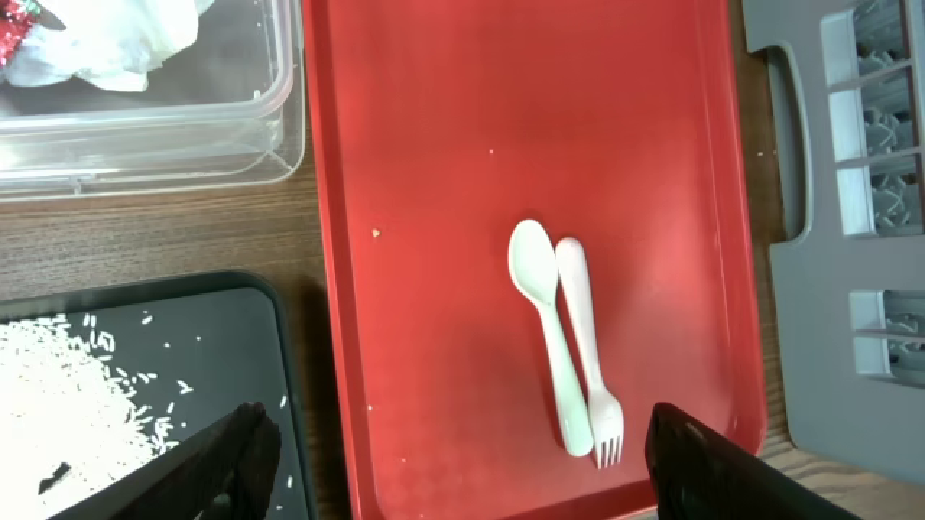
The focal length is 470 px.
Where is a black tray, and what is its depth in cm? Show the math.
Pixel: (220, 308)
Edge pixels: (155, 414), (255, 276)
Apparent span = sqrt((255 - 155)**2 + (414 - 276)**2) = 170 px
Actual span ~ 8.8 cm
Distance = focal length * actual span / apparent span = 470 * 8.8 / 170 = 24.3 cm
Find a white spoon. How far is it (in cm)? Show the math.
Pixel: (531, 254)
Edge pixels: (523, 222), (572, 455)
Apparent span = sqrt((572 - 523)**2 + (455 - 222)**2) = 238 px
Actual span ~ 15.6 cm
Distance = focal length * actual span / apparent span = 470 * 15.6 / 238 = 30.8 cm
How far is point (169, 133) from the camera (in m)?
0.185
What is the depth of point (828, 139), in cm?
31.9
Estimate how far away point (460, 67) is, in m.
0.298
